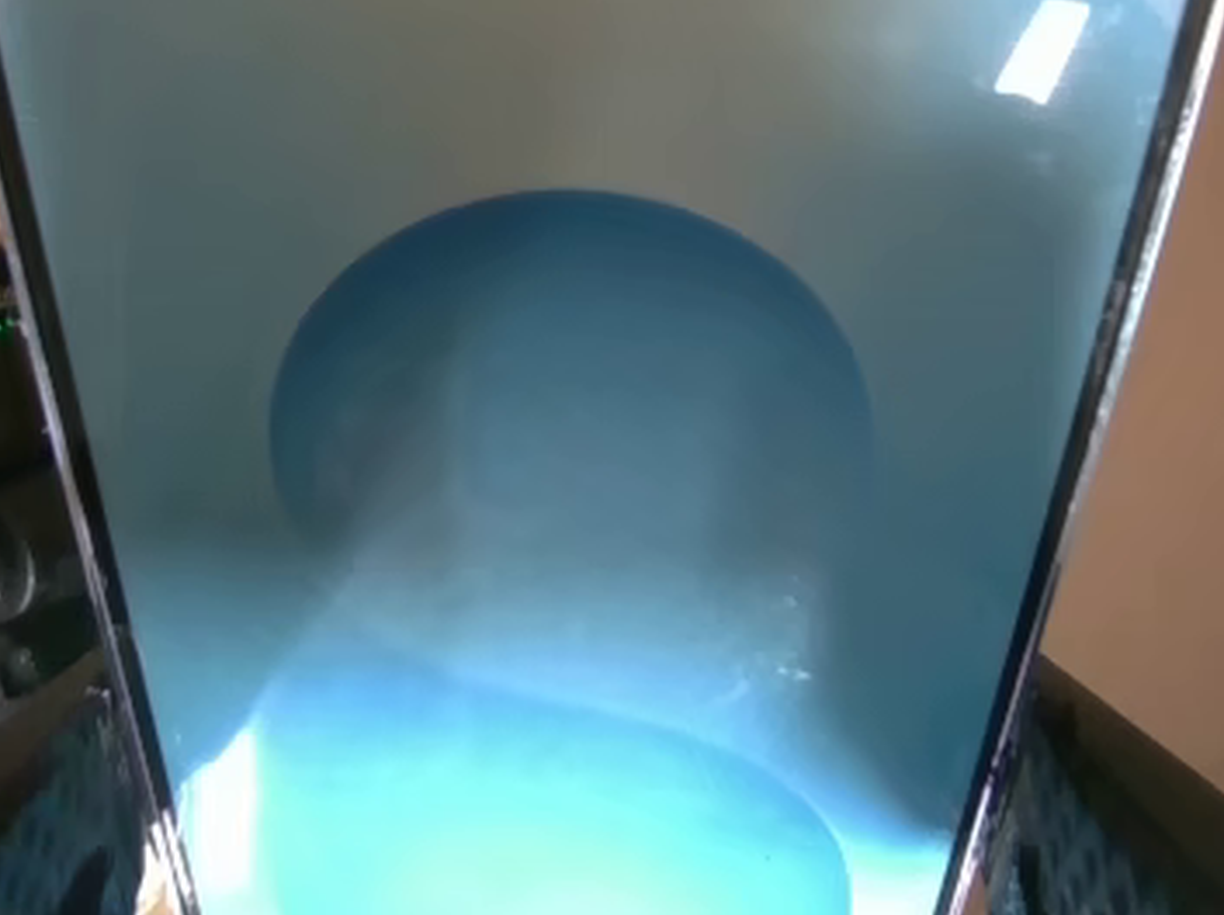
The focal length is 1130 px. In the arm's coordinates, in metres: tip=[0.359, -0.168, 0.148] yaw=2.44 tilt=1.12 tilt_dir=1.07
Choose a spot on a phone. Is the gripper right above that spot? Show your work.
Phone: at (587, 46)
Going straight down, the gripper lands at: (566, 705)
Error right in the picture ≈ 0.020 m
Error up in the picture ≈ 0.032 m
Picture right, in the arm's axes = (cos(yaw), sin(yaw)) = (cos(2.44), sin(2.44)) = (-0.764, 0.645)
Picture up, in the arm's axes = (-sin(yaw), cos(yaw)) = (-0.645, -0.764)
Move = error right · picture right + error up · picture up = 0.020 · (-0.764, 0.645) + 0.032 · (-0.645, -0.764) = (-0.036, -0.012) m
New position = tip + move = (0.359, -0.168) + (-0.036, -0.012) = (0.323, -0.180) m
Distance to move = √((-0.036)² + (-0.012)²) = 0.038 m
Lined up (within 0.02 m)? 0.038 ≥ 0.02, so no
